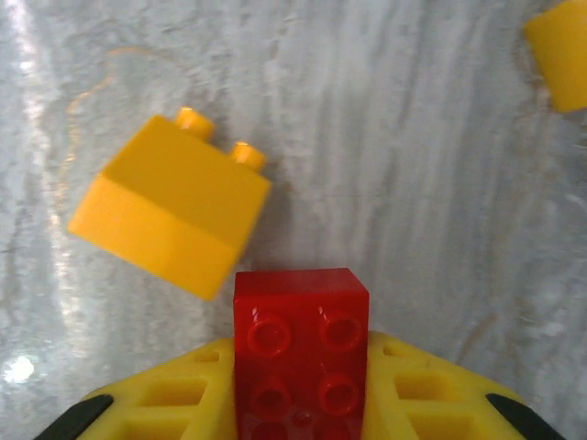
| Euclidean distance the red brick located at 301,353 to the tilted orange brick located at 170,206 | 4.3 cm |
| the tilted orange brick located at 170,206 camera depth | 7.1 cm |
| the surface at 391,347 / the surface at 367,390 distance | 2.0 cm |
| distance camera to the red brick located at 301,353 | 8.1 cm |
